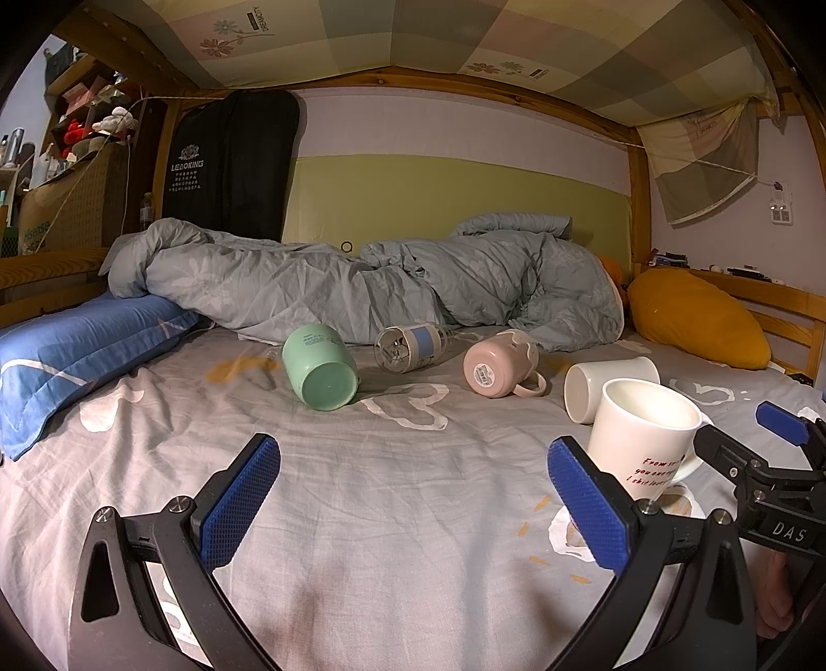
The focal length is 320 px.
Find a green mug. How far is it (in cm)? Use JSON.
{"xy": [319, 366], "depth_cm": 34.8}
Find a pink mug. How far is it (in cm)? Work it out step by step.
Location: (500, 362)
Opposite edges: (494, 336), (509, 393)
Size in the image = sqrt((509 - 494)^2 + (393 - 336)^2) = 59 px
Real size: about 8.1 cm
Depth = focal length * real size / size in the image = 320 * 8.1 / 59 = 43.9 cm
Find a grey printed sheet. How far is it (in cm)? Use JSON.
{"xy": [397, 543], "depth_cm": 17.4}
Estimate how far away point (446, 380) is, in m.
0.479
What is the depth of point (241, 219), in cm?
91.7
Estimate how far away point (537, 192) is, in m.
1.057
